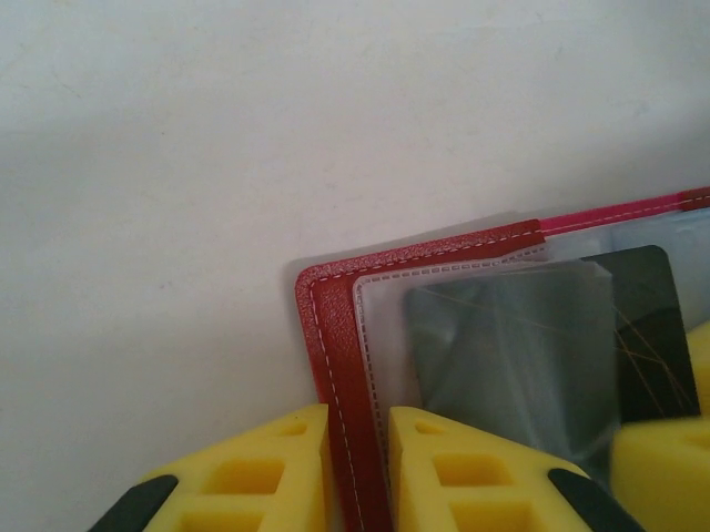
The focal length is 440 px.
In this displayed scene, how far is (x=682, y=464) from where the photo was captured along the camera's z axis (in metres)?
0.07

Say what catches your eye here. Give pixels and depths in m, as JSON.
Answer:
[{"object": "small red leather-like card holder", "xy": [333, 321], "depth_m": 0.094}, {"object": "white desk", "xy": [222, 166], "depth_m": 0.095}]

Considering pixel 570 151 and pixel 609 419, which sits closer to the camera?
pixel 609 419

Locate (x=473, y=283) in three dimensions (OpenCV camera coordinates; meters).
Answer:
(0.026, 0.004, 0.097)

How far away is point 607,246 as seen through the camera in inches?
4.21

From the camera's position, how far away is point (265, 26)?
0.10 m

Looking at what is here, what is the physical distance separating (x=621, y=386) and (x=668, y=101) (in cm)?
8.1

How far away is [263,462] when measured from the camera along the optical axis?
2.76 inches

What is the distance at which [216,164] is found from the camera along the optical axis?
9.5 cm

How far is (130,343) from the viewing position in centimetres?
8.9

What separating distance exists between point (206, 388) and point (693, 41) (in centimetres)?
15.8

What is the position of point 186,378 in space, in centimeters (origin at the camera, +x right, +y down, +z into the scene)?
(-3.5, 2.4, 9.0)

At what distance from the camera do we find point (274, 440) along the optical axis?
0.243 feet

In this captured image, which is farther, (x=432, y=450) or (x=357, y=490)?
(x=357, y=490)

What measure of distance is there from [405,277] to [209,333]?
44 millimetres

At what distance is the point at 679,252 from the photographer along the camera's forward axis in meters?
0.11

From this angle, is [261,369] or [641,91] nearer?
[261,369]

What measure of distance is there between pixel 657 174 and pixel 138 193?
5.09 inches
